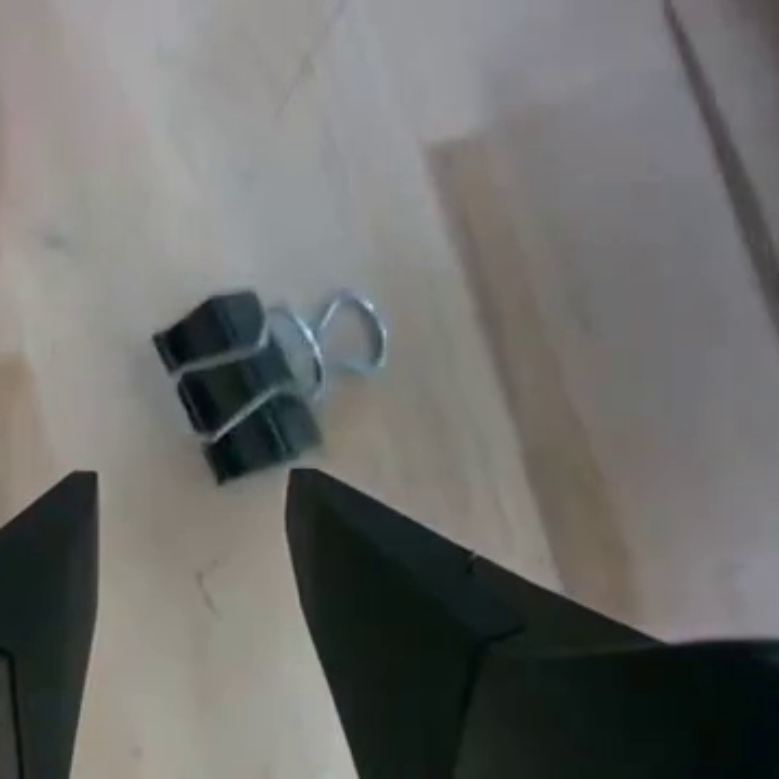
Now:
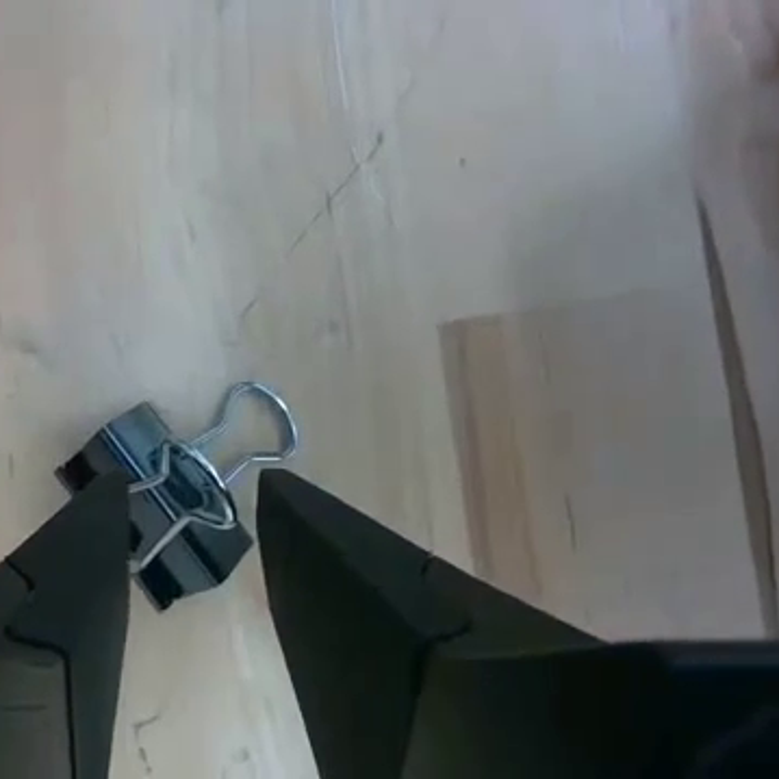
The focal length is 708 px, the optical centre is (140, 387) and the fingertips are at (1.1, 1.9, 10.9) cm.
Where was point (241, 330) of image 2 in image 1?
[243, 190]
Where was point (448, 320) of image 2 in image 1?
[429, 140]
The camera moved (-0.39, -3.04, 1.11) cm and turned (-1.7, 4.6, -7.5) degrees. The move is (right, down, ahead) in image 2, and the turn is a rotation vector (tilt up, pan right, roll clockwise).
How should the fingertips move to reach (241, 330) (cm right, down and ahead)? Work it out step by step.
Match in image 1: (243, 190)
Lens distortion: small
Without the rotation = (243, 190) rotated by (1.7, -4.6, 7.5) degrees = (212, 181)
Shift in y = 181 - 330 = -149 px
Pixels from centre = 181 - 387 = -206 px
Depth = (focal length * move down - pixels from centre * move ahead) / shift = (708 * (-3.04) - (-206) * 1.11) / (-149) = (-2152.32 - (-228.66)) / (-149) = -1923.66 / (-149) = 12.9 cm
Right of the camera = (x - centre x) * depth / focal length = (241 - 140) * 12.9 / 708 = 1.8 cm
Down from the camera = (y - centre y) * depth / focal length = (330 - 387) * 12.9 / 708 = -1.0 cm
Offset = (right, down, depth) - fingertips = (1.8, -1.0, 12.9) - (1.1, 1.9, 10.9) = (0.7, -2.9, 2.0) cm
Between the fingers? no
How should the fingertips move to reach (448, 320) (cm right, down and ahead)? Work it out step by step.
Match in image 1: (429, 140)
Lens distortion: small
Without the rotation = (429, 140) rotated by (1.7, -4.6, 7.5) degrees = (397, 160)
Shift in y = 160 - 320 = -160 px
Pixels from centre = 160 - 387 = -227 px
Depth = (focal length * move down - pixels from centre * move ahead) / shift = (708 * (-3.04) - (-227) * 1.11) / (-160) = (-2152.32 - (-251.97)) / (-160) = -1900.35 / (-160) = 11.9 cm
Right of the camera = (x - centre x) * depth / focal length = (448 - 140) * 11.9 / 708 = 5.2 cm
Down from the camera = (y - centre y) * depth / focal length = (320 - 387) * 11.9 / 708 = -1.1 cm
Offset = (right, down, depth) - fingertips = (5.2, -1.1, 11.9) - (1.1, 1.9, 10.9) = (4.1, -3.0, 1.0) cm
Between the fingers? no
